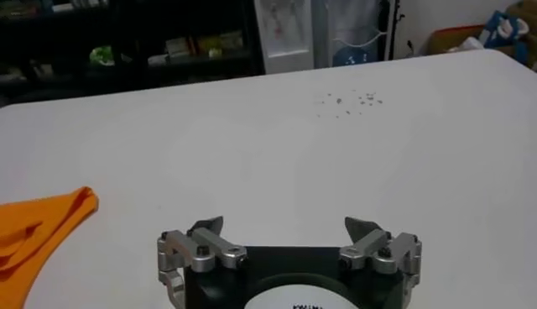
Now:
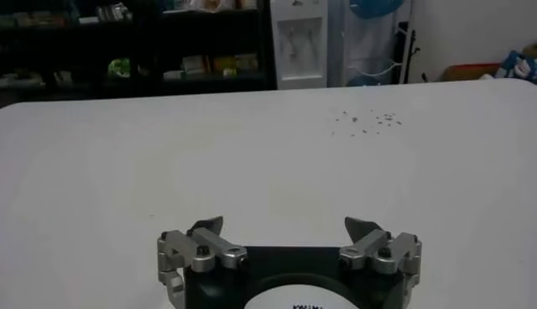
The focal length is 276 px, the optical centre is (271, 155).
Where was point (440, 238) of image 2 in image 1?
[414, 207]
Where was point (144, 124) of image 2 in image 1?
[140, 119]
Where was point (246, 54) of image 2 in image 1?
[230, 33]
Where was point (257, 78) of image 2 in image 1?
[243, 57]
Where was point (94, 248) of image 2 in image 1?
[114, 240]
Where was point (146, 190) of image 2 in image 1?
[152, 183]
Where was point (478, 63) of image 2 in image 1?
[462, 26]
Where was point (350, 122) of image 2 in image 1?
[335, 103]
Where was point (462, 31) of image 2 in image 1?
out of view
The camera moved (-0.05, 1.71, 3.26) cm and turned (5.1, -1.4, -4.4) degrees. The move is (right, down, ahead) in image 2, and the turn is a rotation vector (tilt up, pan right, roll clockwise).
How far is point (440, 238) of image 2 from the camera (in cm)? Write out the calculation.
Same point in image 1: (414, 207)
Lens distortion: small
Without the rotation = (414, 207) rotated by (-5.1, 1.4, 4.4) degrees = (421, 245)
Shift in x = 421 - 440 = -19 px
Pixels from centre = 421 - 271 = 150 px
Depth = (focal length × move right - pixels from centre × move ahead) / shift = (276 × (-0.05) - 150 × 3.26) / (-19) = (-13.8 - 489) / (-19) = -502.8 / (-19) = 26.5 cm
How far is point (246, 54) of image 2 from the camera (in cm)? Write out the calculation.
Same point in image 1: (230, 33)
Lens distortion: small
Without the rotation = (230, 33) rotated by (-5.1, 1.4, 4.4) degrees = (246, 59)
Shift in y = 59 - 54 = 5 px, too small to triangulate
Depth by eye ≈ 183.5 cm
